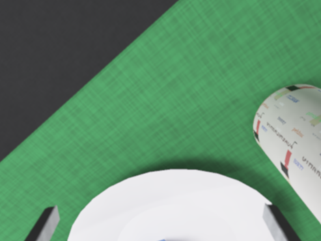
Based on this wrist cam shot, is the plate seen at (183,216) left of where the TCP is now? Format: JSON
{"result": false}
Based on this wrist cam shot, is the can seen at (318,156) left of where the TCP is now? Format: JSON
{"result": false}
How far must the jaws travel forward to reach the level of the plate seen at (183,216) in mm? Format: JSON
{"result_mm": 125}
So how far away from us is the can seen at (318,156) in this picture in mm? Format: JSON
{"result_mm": 134}
